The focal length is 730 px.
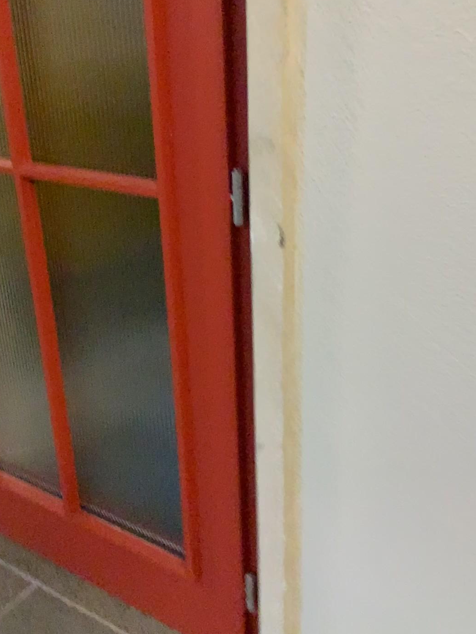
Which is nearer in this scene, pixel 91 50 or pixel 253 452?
pixel 253 452

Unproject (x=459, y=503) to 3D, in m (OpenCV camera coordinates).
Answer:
(0.33, 0.28, 1.11)

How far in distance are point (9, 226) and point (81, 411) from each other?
0.72m

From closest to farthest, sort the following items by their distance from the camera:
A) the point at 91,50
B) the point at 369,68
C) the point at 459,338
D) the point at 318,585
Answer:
the point at 369,68, the point at 459,338, the point at 318,585, the point at 91,50

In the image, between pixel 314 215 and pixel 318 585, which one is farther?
pixel 318 585

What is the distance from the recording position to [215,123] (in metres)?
1.19

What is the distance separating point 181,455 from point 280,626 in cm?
38

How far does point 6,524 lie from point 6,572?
0.16 metres

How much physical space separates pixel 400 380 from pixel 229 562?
2.28 ft

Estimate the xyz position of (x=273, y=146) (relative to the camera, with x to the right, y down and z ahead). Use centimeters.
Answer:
(5, -24, 104)

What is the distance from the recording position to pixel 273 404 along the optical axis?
3.98ft

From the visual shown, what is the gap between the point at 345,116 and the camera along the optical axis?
996 millimetres

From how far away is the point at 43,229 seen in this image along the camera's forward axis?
295 centimetres

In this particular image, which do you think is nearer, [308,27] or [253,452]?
[308,27]

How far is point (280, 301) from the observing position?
1128mm

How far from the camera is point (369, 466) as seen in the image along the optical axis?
119cm

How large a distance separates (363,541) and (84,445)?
4.45 feet

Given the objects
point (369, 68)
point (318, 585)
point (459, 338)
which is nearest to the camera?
point (369, 68)

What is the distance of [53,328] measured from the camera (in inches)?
105

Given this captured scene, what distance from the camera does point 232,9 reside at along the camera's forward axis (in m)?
1.12

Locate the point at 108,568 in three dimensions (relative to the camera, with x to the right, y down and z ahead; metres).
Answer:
(-0.33, 0.64, 1.86)

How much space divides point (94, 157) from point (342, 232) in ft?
7.33

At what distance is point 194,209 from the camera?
4.21 feet
